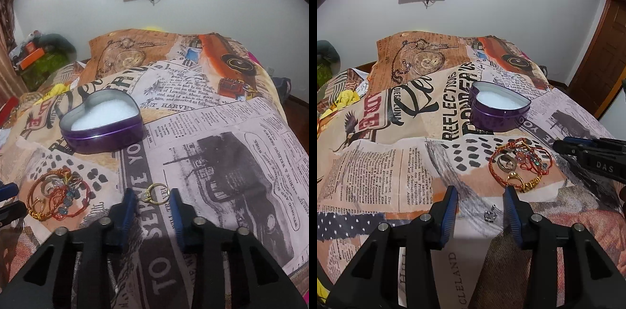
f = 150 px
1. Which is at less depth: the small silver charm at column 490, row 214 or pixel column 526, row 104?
the small silver charm at column 490, row 214
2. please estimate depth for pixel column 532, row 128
~21.8 centimeters
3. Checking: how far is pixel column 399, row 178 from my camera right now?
~13.8 centimeters
